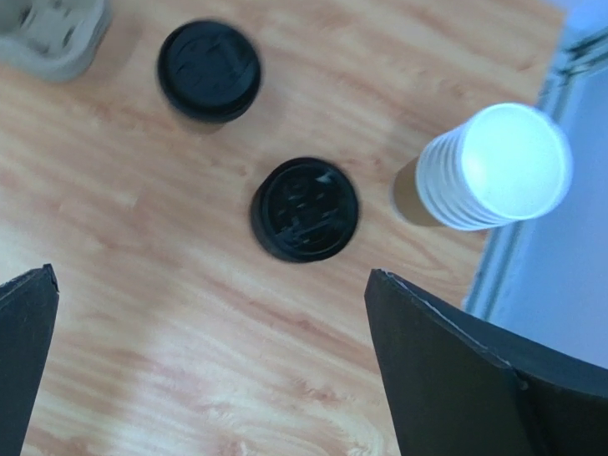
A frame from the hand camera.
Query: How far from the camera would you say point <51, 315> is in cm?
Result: 13.8 cm
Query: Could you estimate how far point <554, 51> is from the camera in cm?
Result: 65.3 cm
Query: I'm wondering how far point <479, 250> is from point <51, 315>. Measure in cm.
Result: 52.0 cm
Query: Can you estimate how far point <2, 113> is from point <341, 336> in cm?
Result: 39.2 cm
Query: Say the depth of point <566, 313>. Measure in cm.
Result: 55.3 cm
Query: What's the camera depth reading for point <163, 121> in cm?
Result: 51.4 cm
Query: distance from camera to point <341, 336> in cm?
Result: 54.3 cm
